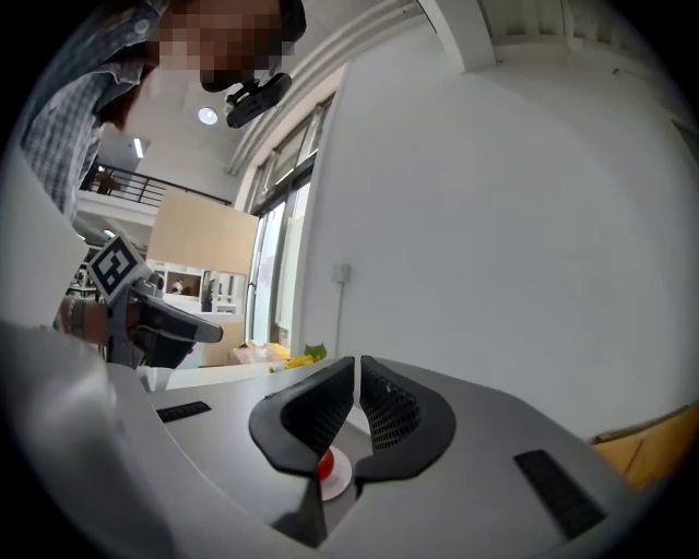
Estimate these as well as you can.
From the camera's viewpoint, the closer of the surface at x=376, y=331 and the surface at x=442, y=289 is the surface at x=442, y=289.
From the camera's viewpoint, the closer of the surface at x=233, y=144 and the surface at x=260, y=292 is the surface at x=260, y=292.
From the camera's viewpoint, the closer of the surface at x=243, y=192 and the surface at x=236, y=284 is the surface at x=236, y=284.
